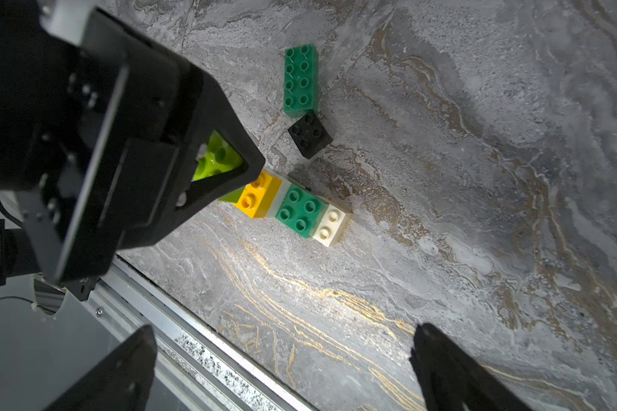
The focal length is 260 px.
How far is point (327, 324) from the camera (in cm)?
25.8
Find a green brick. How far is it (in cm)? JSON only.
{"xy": [301, 58], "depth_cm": 27.4}
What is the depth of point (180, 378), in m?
0.312
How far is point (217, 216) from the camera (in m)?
0.315
